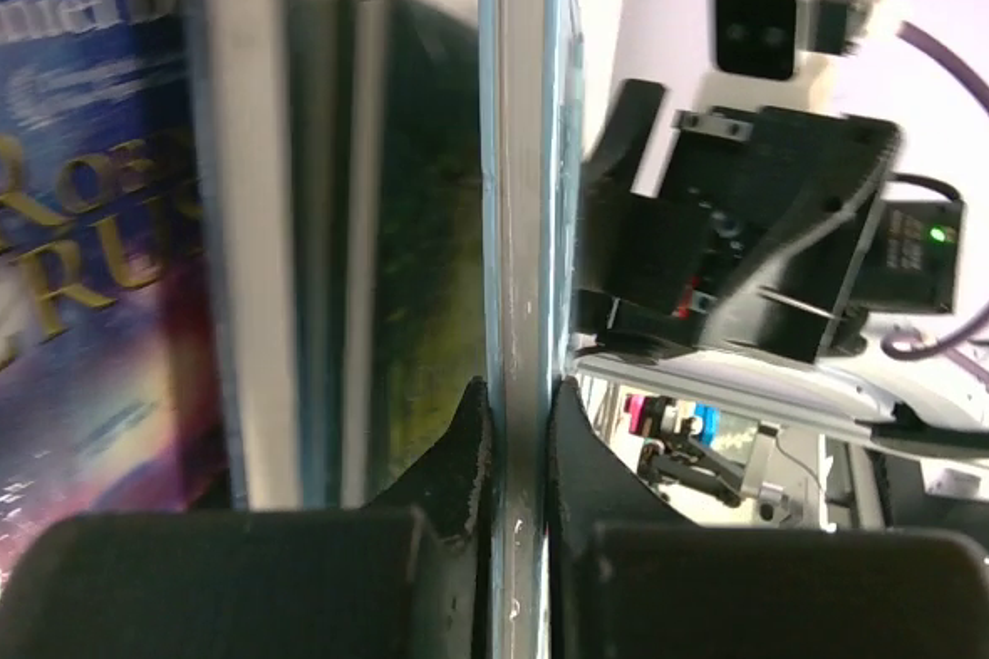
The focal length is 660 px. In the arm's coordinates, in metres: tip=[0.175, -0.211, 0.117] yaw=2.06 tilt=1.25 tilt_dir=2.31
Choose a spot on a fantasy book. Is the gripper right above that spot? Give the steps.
Fantasy book: at (99, 356)
Going straight down, the gripper lands at: (301, 325)
Error right in the picture: about -0.029 m
Error up in the picture: about 0.004 m
Picture right, in the arm's axes = (cos(yaw), sin(yaw)) = (cos(2.06), sin(2.06)) = (-0.470, 0.883)
Picture up, in the arm's axes = (-sin(yaw), cos(yaw)) = (-0.883, -0.470)
Move = error right * picture right + error up * picture up = -0.029 * (-0.470, 0.883) + 0.004 * (-0.883, -0.470) = (0.010, -0.027) m
Goal = tip + move = (0.175, -0.211) + (0.010, -0.027) = (0.185, -0.238) m
Distance to move = sqrt(0.010^2 + (-0.027)^2) = 0.029 m
Lined up (within 0.02 m)? 0.029 >= 0.02, so no
